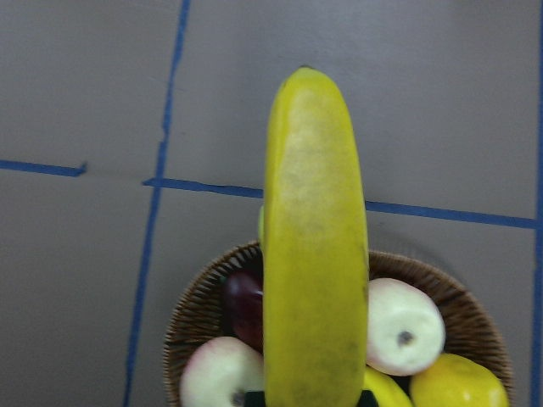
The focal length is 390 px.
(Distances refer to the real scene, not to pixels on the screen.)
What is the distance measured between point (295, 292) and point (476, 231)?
0.35 meters

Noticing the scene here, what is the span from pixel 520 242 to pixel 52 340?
49.8 cm

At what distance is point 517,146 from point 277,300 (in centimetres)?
39.3

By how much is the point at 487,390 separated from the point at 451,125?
0.26 m

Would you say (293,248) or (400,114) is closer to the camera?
(293,248)

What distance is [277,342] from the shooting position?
0.404 ft

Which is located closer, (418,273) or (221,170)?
(418,273)

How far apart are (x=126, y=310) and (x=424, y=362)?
11.58 inches

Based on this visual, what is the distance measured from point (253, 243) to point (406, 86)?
9.40 inches

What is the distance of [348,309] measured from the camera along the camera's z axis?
0.396ft

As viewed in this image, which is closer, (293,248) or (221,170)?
(293,248)

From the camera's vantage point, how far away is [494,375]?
13.01 inches

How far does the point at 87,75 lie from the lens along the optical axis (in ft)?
1.48

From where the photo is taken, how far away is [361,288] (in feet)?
0.40

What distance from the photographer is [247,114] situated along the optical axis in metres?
0.43

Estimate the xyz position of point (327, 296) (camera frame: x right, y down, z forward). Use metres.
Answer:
(0.017, 0.029, 0.120)

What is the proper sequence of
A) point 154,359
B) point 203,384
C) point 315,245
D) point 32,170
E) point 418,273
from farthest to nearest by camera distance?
1. point 32,170
2. point 154,359
3. point 418,273
4. point 203,384
5. point 315,245

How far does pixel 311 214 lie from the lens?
0.12 m

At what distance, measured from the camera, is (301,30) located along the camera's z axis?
1.447 ft

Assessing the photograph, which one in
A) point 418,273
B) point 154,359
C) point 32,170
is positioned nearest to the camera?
point 418,273

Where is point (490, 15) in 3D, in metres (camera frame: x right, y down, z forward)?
(0.240, -0.206, 0.430)

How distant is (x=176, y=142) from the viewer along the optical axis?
0.43m

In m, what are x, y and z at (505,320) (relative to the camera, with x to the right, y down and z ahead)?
(0.232, 0.118, 0.390)
